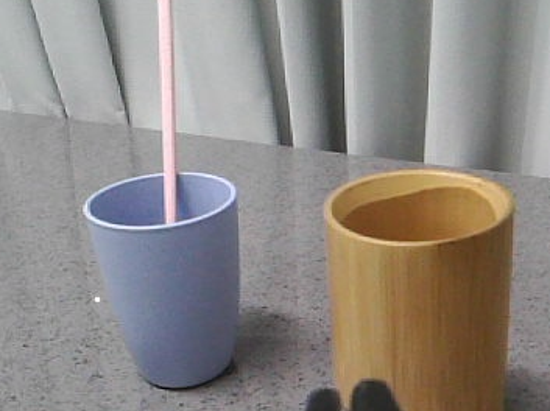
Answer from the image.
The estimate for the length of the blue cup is 0.119 m.
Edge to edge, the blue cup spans 0.069 m.
